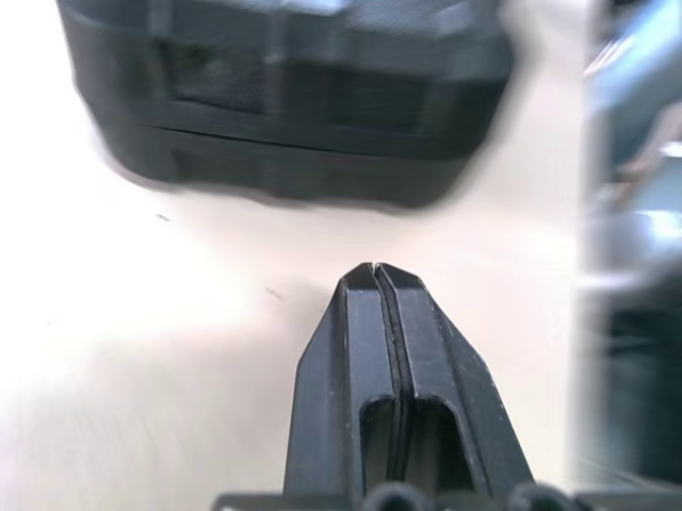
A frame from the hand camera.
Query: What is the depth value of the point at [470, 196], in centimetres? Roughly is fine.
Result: I'd estimate 16 centimetres.
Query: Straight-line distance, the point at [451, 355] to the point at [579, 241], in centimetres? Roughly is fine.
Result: The distance is about 12 centimetres.
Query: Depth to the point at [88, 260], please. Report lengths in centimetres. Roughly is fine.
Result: The point at [88, 260] sits about 11 centimetres away.
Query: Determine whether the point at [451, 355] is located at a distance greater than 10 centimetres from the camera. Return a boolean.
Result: false
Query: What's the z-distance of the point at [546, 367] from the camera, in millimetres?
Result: Maybe 120 millimetres.
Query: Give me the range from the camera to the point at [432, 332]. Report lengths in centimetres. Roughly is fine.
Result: Depth: 7 centimetres.
